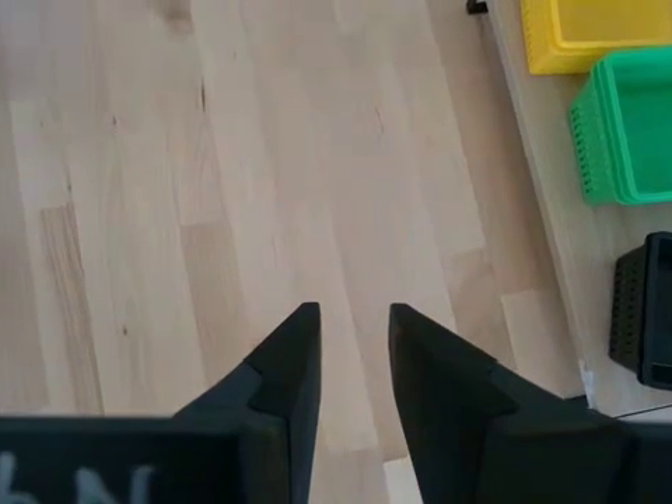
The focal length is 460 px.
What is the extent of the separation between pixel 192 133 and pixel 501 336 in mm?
358

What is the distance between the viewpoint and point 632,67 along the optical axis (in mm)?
377

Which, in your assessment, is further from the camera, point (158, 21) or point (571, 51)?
point (158, 21)

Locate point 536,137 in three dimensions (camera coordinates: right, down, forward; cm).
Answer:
(18.5, -10.5, 42.8)

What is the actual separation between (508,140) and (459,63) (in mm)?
93

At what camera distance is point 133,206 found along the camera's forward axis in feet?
1.369

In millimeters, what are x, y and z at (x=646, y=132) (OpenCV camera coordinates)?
(279, -108, 423)

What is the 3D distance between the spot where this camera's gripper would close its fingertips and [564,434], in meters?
0.066

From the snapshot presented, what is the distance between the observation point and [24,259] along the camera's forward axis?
1.318ft

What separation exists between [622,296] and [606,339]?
4.4cm

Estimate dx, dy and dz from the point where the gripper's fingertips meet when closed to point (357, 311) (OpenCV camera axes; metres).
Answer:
(0.017, 0.038, 0.319)

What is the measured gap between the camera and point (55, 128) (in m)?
0.418

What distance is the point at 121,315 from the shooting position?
0.405 metres

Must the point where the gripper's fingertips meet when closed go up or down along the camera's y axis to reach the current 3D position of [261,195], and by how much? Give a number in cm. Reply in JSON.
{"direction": "up", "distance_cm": 7.3}

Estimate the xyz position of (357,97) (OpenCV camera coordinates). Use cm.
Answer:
(2.1, -15.5, 45.2)

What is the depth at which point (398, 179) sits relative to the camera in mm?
447

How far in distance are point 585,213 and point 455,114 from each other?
0.504 ft

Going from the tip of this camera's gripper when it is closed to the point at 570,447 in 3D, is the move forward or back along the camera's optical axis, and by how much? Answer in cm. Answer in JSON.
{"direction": "back", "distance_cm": 6.5}

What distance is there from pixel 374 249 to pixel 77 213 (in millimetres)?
286

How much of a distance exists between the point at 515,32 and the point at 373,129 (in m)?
0.160

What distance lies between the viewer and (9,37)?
42.4 cm

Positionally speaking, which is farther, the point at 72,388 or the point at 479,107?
the point at 479,107

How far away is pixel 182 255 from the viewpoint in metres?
0.417

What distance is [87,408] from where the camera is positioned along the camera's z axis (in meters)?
0.393
